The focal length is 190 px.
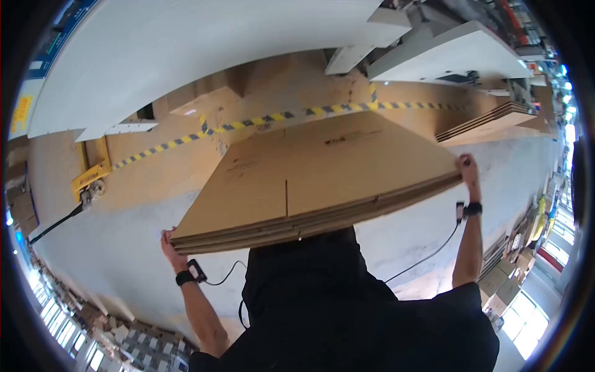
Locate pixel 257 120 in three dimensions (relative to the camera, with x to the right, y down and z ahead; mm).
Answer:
(-250, -415, 1189)

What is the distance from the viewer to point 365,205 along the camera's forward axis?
0.447 m

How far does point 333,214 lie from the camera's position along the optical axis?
45.1cm

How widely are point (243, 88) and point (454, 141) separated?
150.1 centimetres

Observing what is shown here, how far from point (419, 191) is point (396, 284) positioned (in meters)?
1.811

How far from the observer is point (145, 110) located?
0.942 metres

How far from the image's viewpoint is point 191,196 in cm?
128.4

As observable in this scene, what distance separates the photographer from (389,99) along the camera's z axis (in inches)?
50.76

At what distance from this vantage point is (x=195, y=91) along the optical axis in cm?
75.8

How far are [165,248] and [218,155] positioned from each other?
2.877 ft

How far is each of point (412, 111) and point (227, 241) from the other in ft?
4.738

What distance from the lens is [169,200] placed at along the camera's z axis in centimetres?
127.9

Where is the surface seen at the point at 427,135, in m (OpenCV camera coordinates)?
(0.882, -0.322, 1.023)

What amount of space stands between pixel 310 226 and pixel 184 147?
3.846 feet

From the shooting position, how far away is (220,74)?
77.3cm

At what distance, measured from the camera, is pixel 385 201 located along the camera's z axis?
0.443m

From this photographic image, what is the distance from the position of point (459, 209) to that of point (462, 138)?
39.30 inches

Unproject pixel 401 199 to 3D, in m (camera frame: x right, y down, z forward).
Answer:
(0.275, 0.043, 0.442)
